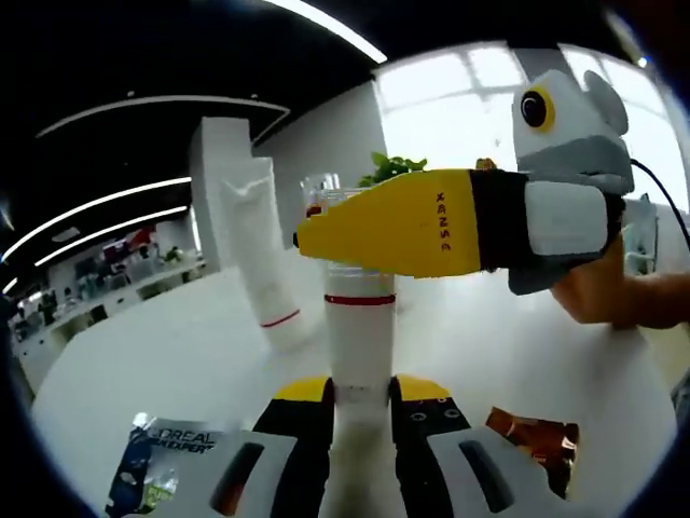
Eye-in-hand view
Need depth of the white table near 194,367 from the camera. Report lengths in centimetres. 18.0
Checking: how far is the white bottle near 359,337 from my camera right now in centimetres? 9.3
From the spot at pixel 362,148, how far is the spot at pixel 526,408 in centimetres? 277.4
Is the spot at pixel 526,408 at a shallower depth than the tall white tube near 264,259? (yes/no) yes
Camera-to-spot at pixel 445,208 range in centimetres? 5.1
